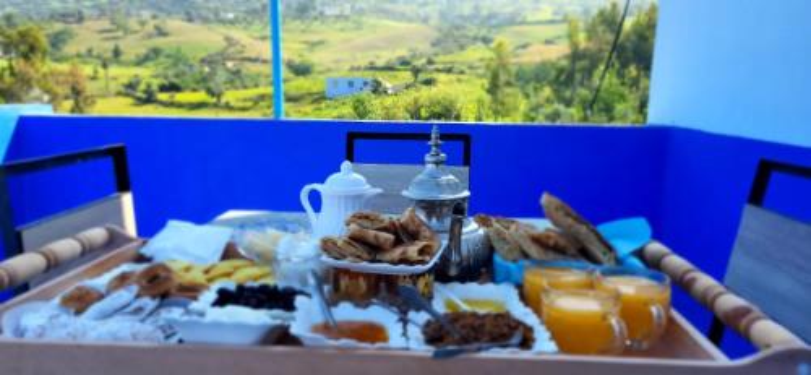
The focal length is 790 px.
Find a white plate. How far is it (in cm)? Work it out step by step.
Location: (490, 294)
Edge pixels: (412, 314), (545, 327)
Apparent span = √((545 - 412)² + (327 - 314)²) = 134 px
Real span ≈ 16.9 cm
Distance from the camera = focal length · real span / apparent span = 790 · 16.9 / 134 = 99.6 cm
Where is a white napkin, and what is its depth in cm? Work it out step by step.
Location: (188, 242)
Edge pixels: (141, 249), (229, 239)
Apparent span = √((229 - 141)² + (249 - 239)²) = 89 px
Real span ≈ 13.7 cm
Distance from the camera = focal length · real span / apparent span = 790 · 13.7 / 89 = 121.6 cm
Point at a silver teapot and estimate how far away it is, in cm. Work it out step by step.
Location: (448, 218)
Edge pixels: (432, 130), (471, 280)
Apparent span = √((471 - 432)² + (280 - 130)²) = 155 px
Real span ≈ 21.4 cm
Distance from the camera = focal length · real span / apparent span = 790 · 21.4 / 155 = 109.1 cm
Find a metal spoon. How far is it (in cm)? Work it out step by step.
Location: (479, 346)
Edge pixels: (433, 356), (523, 338)
Apparent span = √((523 - 433)² + (356 - 338)²) = 92 px
Real span ≈ 9.6 cm
Distance from the camera = focal length · real span / apparent span = 790 · 9.6 / 92 = 82.4 cm
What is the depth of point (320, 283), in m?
0.959
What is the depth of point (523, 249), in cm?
111.0
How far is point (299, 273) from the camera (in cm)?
99.8
